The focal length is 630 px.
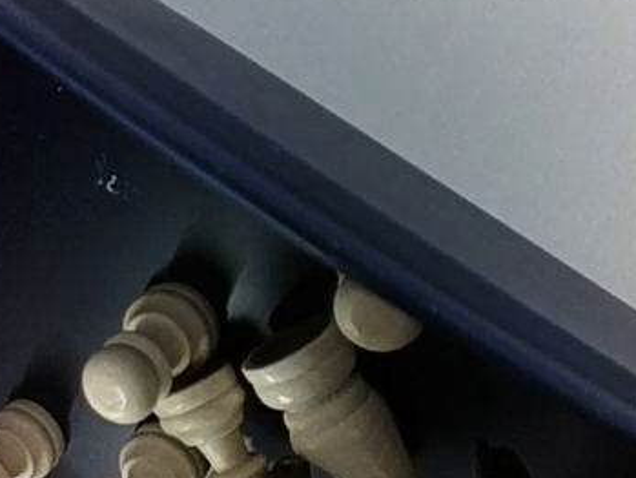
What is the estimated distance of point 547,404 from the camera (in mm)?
102

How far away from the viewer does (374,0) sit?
9.3 centimetres

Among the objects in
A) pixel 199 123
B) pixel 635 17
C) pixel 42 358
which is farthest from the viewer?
pixel 42 358

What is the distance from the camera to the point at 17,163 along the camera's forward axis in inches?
4.18

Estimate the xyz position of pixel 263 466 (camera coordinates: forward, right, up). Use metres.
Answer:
(0.106, -0.010, -0.040)

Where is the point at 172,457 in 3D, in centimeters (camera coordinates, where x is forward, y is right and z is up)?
(10.7, -2.7, -3.9)

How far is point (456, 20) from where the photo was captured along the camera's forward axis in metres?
0.092

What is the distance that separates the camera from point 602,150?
9.4cm

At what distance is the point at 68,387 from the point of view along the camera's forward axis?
11.5 centimetres

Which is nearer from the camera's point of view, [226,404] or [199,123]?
[199,123]

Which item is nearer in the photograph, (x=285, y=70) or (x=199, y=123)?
(x=199, y=123)

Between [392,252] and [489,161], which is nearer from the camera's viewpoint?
[392,252]

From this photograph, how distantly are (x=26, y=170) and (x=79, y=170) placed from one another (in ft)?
0.038

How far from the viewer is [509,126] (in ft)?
0.311

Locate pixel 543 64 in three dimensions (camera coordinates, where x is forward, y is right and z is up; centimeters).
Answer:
(9.2, 3.6, 2.7)

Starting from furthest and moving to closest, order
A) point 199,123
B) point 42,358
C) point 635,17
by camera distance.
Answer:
point 42,358 → point 635,17 → point 199,123

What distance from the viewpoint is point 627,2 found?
0.287ft

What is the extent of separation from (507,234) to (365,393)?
33 millimetres

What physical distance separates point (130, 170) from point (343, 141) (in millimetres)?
38

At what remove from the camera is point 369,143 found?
0.096 metres

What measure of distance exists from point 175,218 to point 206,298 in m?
0.015

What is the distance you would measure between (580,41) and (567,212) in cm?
2.8

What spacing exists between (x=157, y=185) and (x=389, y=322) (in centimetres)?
4.9
